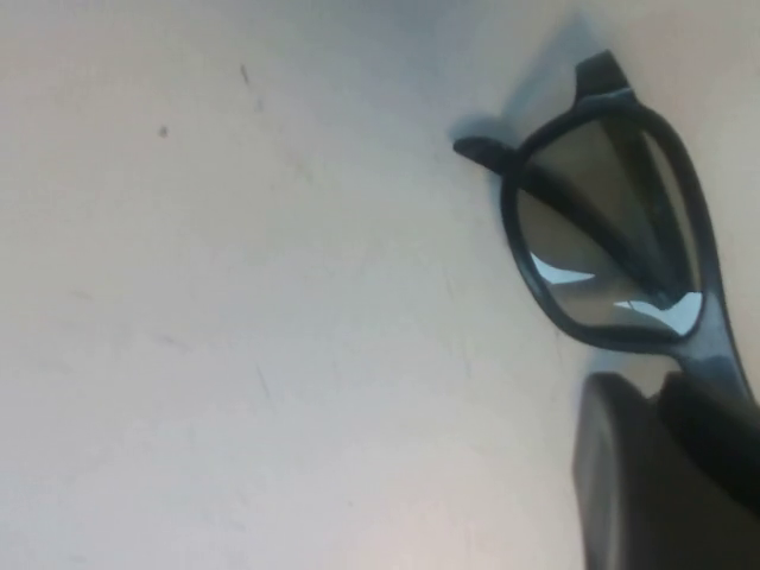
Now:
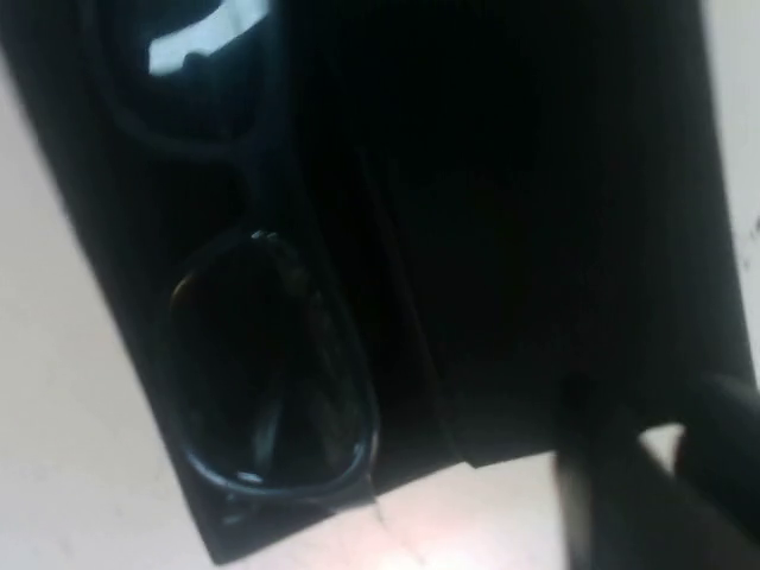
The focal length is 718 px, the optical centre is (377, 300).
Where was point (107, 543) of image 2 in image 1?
out of view
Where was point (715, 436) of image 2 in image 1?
on the gripper
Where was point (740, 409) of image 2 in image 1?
on the gripper
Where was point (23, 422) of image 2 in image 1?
out of view
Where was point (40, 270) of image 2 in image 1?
out of view
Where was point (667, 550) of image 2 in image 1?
on the gripper
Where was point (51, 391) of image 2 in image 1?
out of view
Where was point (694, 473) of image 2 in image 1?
on the gripper
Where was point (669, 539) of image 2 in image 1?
on the gripper
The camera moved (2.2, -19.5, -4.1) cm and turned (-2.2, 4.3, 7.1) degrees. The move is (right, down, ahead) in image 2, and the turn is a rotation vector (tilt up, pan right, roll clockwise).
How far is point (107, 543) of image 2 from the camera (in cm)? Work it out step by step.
Same point in image 1: out of view, so can't triangulate
Estimated depth ≈ 19.7 cm
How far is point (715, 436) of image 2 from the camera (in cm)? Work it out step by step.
Same point in image 1: it moves with the camera, so can't triangulate
Estimated depth ≈ 11.0 cm
